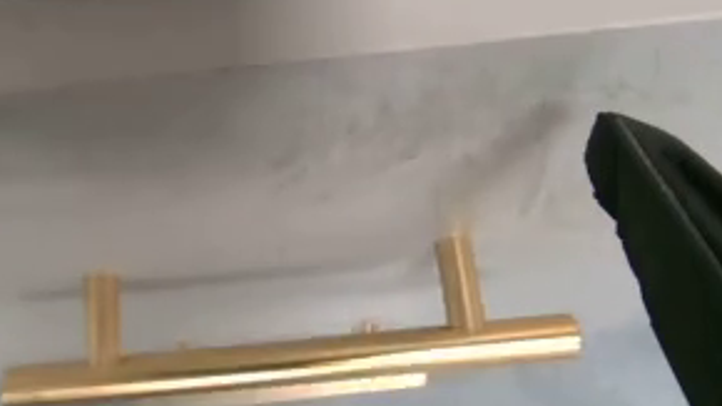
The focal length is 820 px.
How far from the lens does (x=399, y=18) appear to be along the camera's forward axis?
0.406ft

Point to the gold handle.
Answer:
[292,359]

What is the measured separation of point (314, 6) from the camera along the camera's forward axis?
4.80 inches

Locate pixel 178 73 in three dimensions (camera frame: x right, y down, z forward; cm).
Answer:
(-2.8, -1.9, 11.9)

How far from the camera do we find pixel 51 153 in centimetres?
13.8

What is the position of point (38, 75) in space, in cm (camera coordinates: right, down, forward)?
(-4.9, -1.9, 11.7)

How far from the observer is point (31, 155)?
137 mm

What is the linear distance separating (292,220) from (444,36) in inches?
2.74

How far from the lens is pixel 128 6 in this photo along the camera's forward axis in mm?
118

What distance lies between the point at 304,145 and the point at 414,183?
1.24 inches

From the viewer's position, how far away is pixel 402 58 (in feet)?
0.41

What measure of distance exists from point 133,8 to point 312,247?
9.2 cm

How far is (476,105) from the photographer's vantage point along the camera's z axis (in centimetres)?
14.4

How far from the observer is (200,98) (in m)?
0.13
